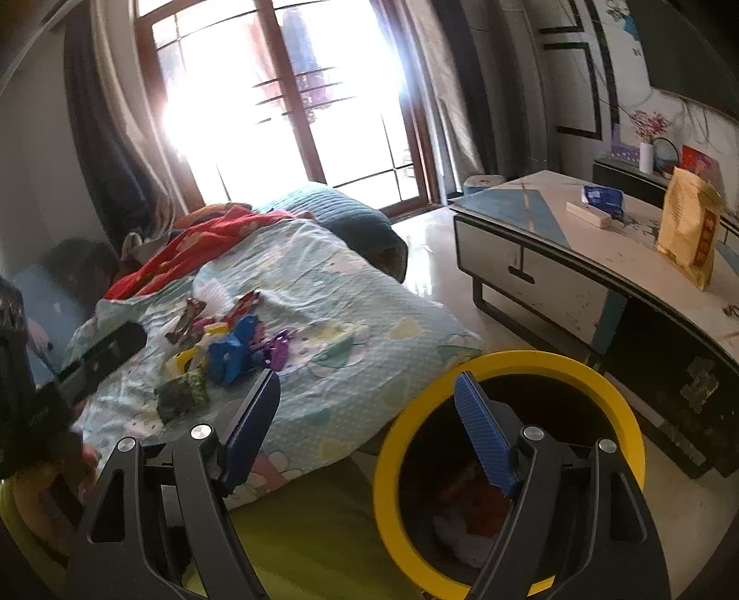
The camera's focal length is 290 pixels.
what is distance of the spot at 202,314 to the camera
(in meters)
0.37m
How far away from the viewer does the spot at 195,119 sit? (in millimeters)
1242mm
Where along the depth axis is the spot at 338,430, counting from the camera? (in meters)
0.23m
